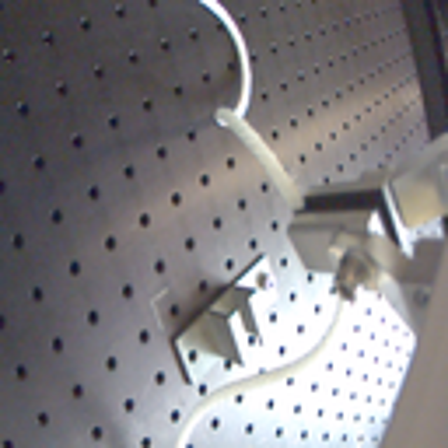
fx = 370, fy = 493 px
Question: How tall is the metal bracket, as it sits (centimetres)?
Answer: 3.0 cm

